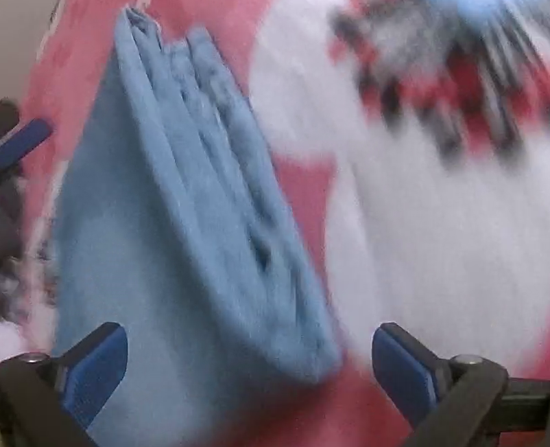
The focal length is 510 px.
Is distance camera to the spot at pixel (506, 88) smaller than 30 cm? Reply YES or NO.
YES
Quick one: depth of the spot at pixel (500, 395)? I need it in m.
Approximately 0.083 m.
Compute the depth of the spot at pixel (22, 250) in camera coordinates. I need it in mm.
About 673 mm from the camera.
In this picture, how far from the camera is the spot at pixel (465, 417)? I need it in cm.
7.4 cm.
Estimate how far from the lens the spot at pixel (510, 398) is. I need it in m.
Estimated at 0.085 m.
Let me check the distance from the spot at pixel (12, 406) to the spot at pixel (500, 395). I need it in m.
The distance is about 0.084 m.
